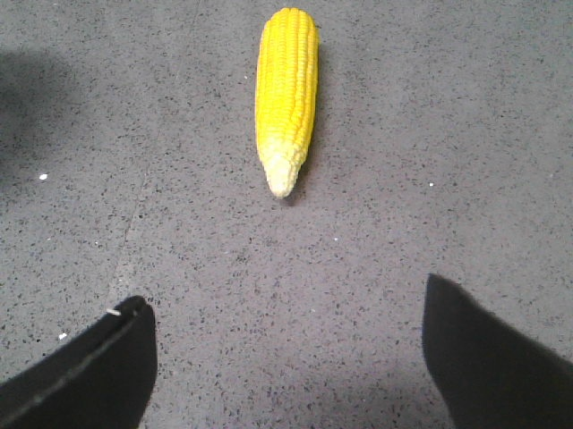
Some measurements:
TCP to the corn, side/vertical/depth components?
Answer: 2 mm left, 49 mm up, 259 mm forward
